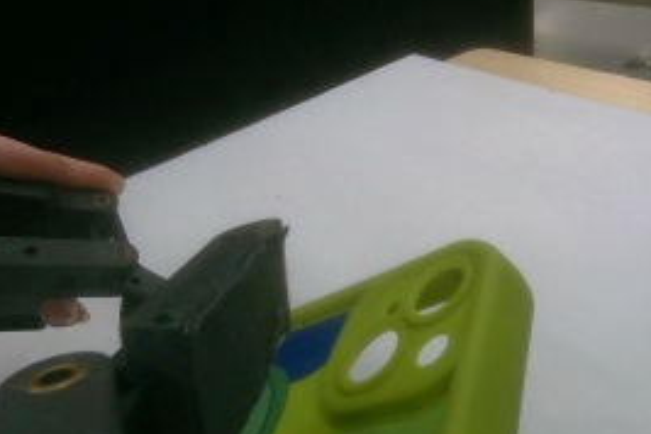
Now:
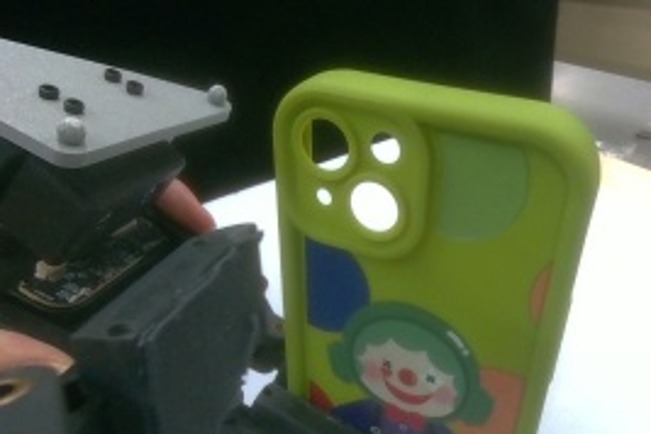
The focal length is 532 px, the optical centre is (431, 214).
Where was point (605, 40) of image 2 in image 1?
out of view
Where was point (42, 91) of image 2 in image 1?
out of view
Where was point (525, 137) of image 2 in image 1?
moved
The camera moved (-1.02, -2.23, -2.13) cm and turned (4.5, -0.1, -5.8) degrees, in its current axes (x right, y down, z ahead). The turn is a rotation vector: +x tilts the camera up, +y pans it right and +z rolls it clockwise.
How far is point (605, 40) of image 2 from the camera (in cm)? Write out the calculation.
Same point in image 1: out of view, so can't triangulate
Depth by eye ≈ 177.4 cm
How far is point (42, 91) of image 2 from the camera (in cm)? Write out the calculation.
Same point in image 1: out of view, so can't triangulate
Depth by eye ≈ 12.7 cm
